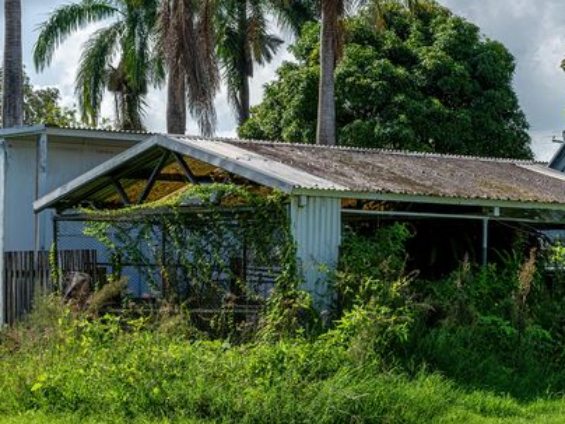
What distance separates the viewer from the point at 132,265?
18.1 meters

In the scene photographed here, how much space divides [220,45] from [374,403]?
95.8 feet

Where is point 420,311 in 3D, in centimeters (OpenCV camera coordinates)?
(148, 107, 1528)

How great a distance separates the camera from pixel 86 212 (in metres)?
18.0

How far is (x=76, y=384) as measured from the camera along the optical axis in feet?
45.4

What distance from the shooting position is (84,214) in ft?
60.0

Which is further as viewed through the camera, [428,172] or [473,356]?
[428,172]

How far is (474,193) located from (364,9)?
473 inches

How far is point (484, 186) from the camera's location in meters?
18.3

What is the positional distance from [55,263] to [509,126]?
71.3ft

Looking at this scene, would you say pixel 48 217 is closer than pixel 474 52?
Yes

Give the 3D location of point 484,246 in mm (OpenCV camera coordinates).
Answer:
(2473, 428, 17405)

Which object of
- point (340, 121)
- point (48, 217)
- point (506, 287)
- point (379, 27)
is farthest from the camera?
point (340, 121)

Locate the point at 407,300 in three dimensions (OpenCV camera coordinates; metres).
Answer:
(1.32, 0.93, 14.95)

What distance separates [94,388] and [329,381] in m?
2.27

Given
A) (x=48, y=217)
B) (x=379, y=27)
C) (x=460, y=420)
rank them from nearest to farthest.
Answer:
(x=460, y=420) → (x=48, y=217) → (x=379, y=27)

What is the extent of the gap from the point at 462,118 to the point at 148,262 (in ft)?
62.3

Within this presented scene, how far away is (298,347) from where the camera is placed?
13888 mm

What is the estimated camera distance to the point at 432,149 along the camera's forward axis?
36671 mm

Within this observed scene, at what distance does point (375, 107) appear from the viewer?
121ft

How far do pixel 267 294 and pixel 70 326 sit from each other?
253 cm

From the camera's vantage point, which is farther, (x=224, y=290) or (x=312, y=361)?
(x=224, y=290)

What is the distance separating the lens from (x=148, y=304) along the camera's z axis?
1716 cm
